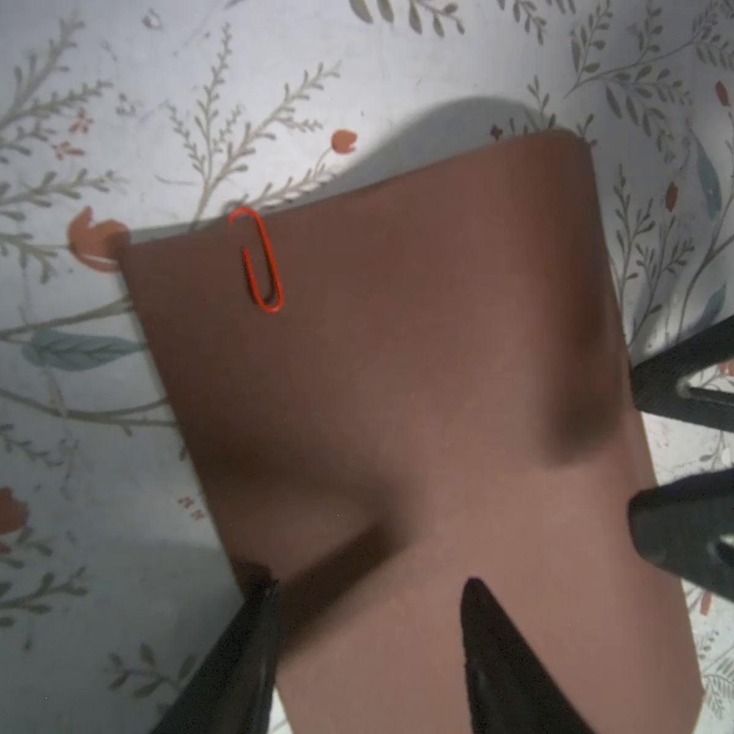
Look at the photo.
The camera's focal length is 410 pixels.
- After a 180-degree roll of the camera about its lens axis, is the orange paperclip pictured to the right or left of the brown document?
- Right.
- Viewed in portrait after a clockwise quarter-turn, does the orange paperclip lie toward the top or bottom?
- Top.
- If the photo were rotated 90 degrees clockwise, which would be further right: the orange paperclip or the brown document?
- The orange paperclip.
